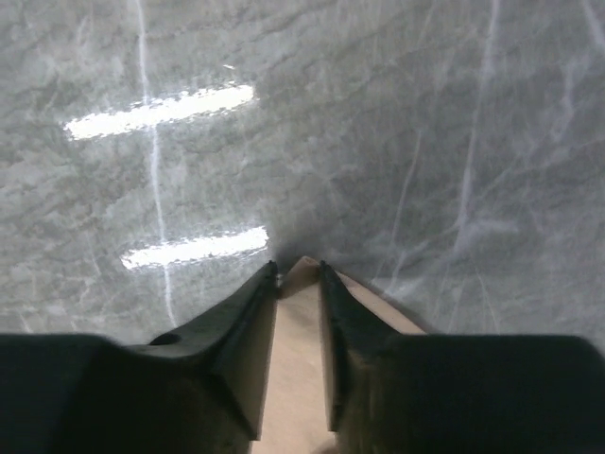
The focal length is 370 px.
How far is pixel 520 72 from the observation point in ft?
0.384

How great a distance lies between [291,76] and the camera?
0.402 ft

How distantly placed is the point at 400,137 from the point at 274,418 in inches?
6.05

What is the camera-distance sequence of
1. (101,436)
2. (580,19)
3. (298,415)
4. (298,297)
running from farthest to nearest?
1. (298,415)
2. (298,297)
3. (580,19)
4. (101,436)

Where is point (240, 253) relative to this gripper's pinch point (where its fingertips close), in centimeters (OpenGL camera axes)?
(-2.3, 0.7, -0.3)

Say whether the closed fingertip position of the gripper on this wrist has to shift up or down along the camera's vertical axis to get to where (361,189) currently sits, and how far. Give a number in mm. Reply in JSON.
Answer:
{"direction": "up", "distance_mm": 32}

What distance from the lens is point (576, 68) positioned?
0.379ft

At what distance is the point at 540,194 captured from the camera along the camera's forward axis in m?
0.133

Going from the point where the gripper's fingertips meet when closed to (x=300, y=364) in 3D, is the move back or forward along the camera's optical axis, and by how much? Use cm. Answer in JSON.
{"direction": "forward", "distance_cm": 2.6}

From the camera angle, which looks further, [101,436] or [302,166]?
[302,166]

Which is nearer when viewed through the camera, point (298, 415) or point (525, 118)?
point (525, 118)

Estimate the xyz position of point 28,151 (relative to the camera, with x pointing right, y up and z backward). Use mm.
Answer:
(-108, 28, -141)

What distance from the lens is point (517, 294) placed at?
0.495 feet

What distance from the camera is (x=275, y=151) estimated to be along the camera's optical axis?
0.438 ft

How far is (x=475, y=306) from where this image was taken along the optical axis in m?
0.155

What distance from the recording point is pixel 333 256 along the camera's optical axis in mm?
150

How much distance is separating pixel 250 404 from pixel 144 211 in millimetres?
89

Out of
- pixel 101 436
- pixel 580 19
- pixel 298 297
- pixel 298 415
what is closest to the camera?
pixel 101 436

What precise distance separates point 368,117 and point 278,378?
128mm

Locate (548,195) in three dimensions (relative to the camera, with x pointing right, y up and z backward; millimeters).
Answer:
(86, 11, -133)

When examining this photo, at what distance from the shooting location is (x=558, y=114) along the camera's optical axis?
12.1 centimetres

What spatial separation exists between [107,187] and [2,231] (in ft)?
0.183

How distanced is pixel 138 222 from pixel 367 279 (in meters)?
0.096

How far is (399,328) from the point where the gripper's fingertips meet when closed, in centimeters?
5.3

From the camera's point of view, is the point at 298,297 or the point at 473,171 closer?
the point at 473,171

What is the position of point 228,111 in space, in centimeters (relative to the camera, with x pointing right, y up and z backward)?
(-2.8, 4.0, -12.9)
